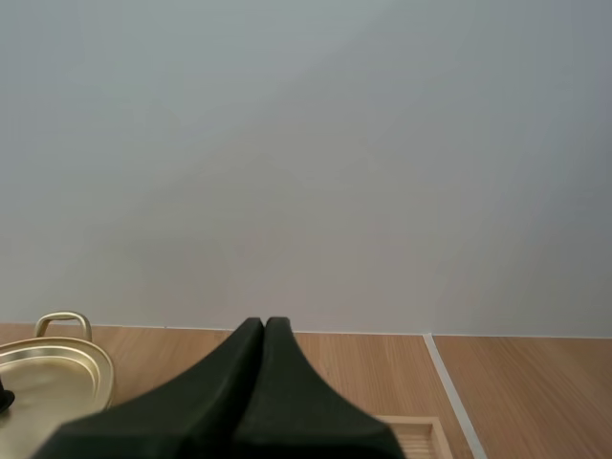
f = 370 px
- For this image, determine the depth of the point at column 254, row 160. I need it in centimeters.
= 39.5
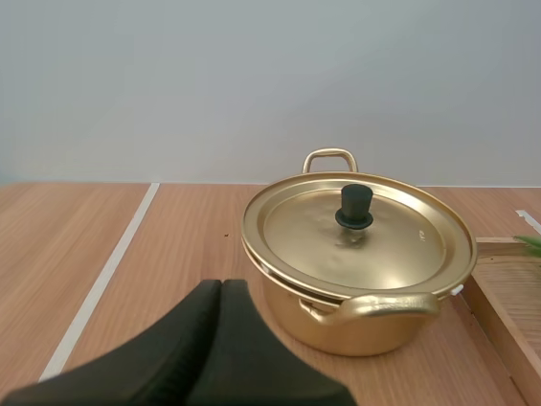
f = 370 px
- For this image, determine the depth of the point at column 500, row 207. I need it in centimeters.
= 45.2
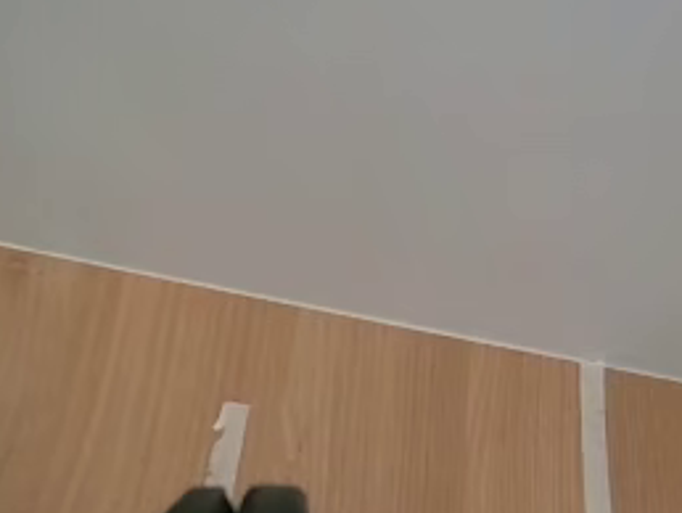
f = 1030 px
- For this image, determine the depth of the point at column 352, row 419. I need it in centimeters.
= 45.6
